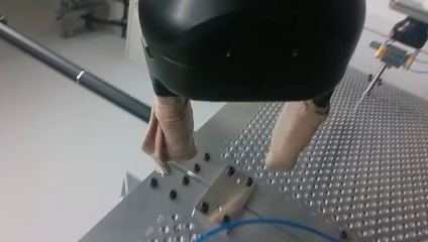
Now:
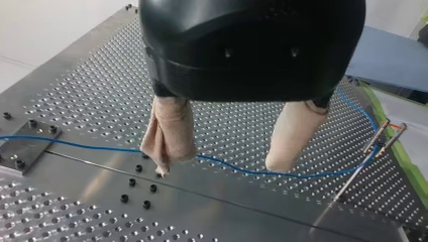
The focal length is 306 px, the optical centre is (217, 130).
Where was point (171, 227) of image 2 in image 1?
out of view
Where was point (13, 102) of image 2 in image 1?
[210, 141]
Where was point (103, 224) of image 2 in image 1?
out of view
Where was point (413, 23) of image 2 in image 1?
out of view
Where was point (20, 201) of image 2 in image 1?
out of view
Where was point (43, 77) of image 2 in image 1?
[232, 116]
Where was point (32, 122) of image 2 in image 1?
[230, 168]
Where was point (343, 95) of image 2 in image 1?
out of view
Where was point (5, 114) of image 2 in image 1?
[205, 154]
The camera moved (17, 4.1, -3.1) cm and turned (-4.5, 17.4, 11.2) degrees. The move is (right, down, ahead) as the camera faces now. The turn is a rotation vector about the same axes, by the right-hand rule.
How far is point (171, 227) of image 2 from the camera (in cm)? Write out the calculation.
In image 1: out of view, so can't triangulate
Depth ~ 39.7 cm
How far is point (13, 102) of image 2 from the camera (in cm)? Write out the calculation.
In image 1: (210, 141)
Lens distortion: small
Without the rotation = (210, 141) rotated by (4.5, -17.4, -11.2) degrees = (114, 128)
Parallax in x = 114 - 13 = 101 px
Pixels from centre = 114 - 217 = -103 px
Depth = (focal length * move right - pixels from centre * move ahead) / parallax = (306 * 17 - (-103) * (-3.1)) / 101 = (5202 - 319.3) / 101 = 4882.7 / 101 = 48.3 cm
